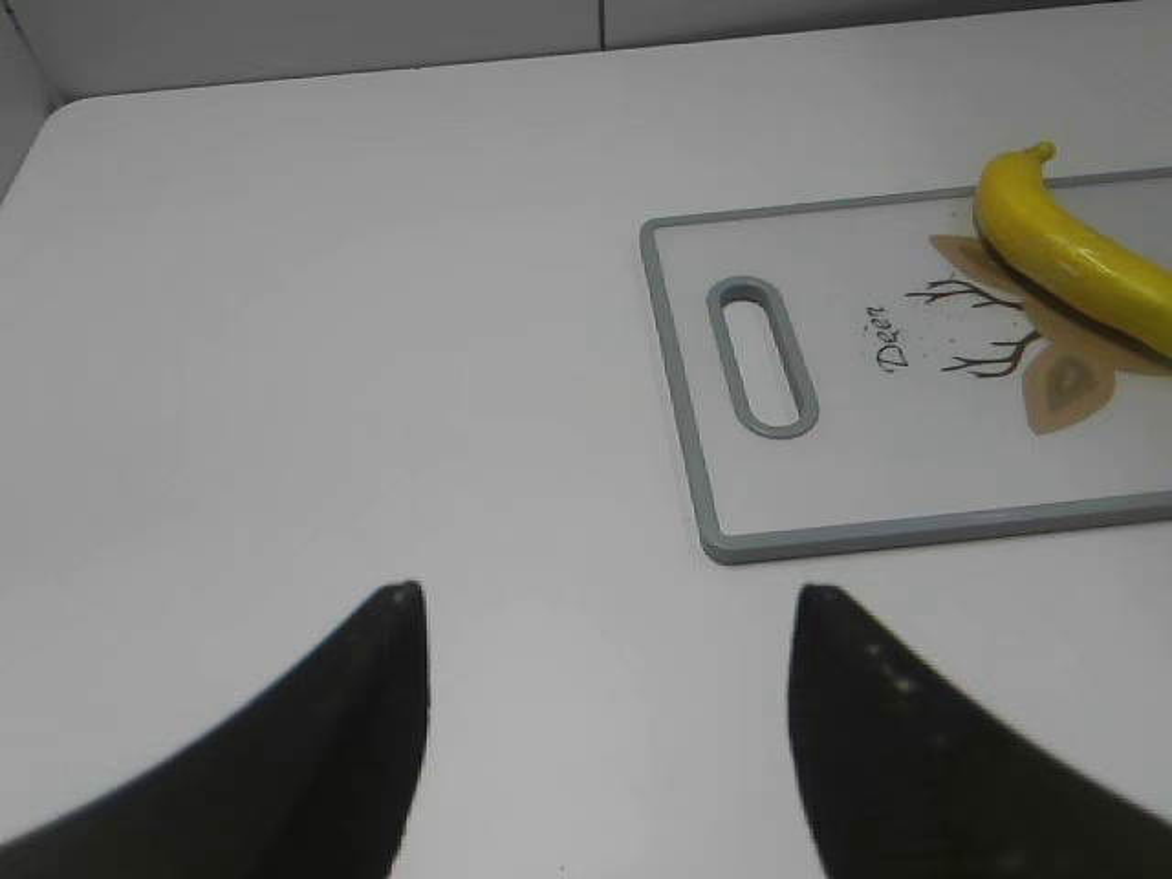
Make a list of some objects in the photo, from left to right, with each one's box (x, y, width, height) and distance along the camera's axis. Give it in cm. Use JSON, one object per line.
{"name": "white cutting board", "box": [643, 170, 529, 392], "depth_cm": 42.7}
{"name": "yellow banana", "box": [976, 141, 196, 216], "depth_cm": 42.7}

